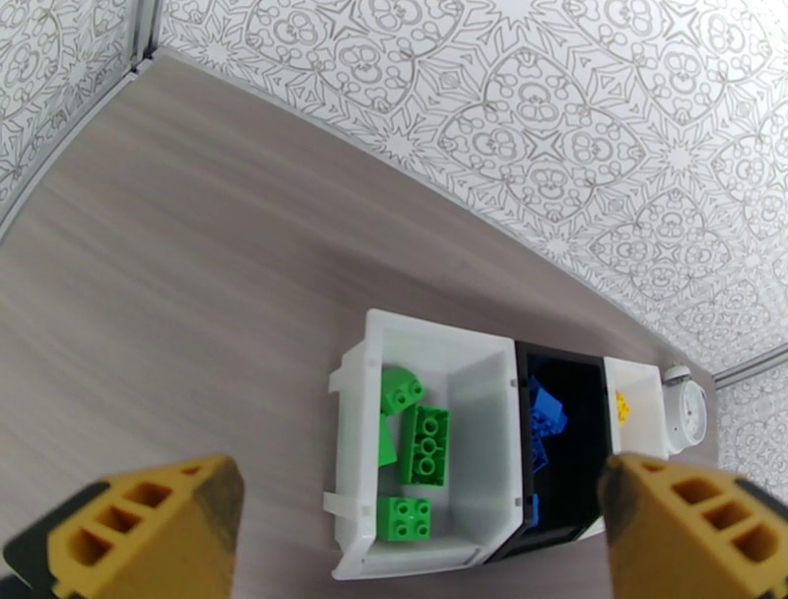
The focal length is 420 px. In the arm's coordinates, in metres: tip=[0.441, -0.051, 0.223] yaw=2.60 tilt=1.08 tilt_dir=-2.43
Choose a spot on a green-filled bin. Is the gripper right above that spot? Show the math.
Green-filled bin: pixel (360, 413)
Going straight down, the gripper lands at: (261, 482)
Offset right in the image ~ 0.042 m
Offset up in the image ~ 0.047 m
Image right, in the arm's axes = (cos(yaw), sin(yaw)) = (cos(2.60), sin(2.60)) = (-0.857, 0.516)
Image up, in the arm's axes = (-sin(yaw), cos(yaw)) = (-0.516, -0.857)
Move = offset right * image right + offset up * image up = 0.042 * (-0.857, 0.516) + 0.047 * (-0.516, -0.857) = (-0.060, -0.019) m
Goal = tip + move = (0.441, -0.051) + (-0.060, -0.019) = (0.381, -0.070) m
Length of the move = sqrt((-0.060)**2 + (-0.019)**2) = 0.063 m
Lined up (within 0.02 m)? 0.063 >= 0.02, so no
